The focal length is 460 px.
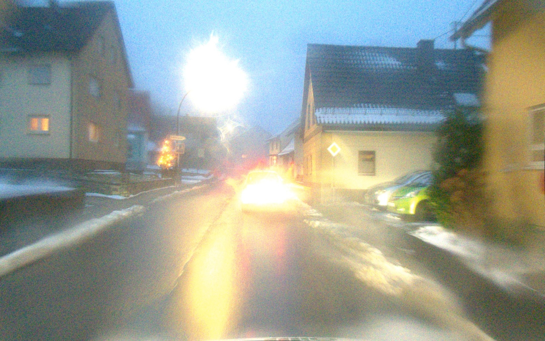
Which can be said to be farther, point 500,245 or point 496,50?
point 496,50

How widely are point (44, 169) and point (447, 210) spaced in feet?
63.0

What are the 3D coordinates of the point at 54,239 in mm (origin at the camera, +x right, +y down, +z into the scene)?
(-4434, 1356, 9120)

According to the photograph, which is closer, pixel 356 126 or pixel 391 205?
pixel 391 205

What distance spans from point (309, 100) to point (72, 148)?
13.3 m

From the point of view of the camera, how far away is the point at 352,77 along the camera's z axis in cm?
2109

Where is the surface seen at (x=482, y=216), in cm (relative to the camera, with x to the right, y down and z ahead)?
(397, 90, 887)

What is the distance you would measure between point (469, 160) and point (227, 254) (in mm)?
5196

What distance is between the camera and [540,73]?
8.66 meters

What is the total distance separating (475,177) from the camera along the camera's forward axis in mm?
8803

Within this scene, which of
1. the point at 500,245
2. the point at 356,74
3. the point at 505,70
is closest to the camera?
the point at 500,245

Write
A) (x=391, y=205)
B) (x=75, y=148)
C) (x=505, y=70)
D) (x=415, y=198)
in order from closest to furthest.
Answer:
(x=505, y=70) → (x=415, y=198) → (x=391, y=205) → (x=75, y=148)

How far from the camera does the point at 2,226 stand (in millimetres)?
10572

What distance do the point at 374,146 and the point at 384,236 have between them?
979cm

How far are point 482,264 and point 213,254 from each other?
4.44 metres

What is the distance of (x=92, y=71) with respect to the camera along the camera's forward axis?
89.6 feet

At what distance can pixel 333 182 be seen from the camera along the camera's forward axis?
61.9 ft

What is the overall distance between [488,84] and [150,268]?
820cm

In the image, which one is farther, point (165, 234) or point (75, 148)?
point (75, 148)

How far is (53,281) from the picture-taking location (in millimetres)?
6188

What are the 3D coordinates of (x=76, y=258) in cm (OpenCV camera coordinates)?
(-338, 146, 774)

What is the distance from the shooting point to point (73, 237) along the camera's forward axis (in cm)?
971

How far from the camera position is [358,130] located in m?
18.6
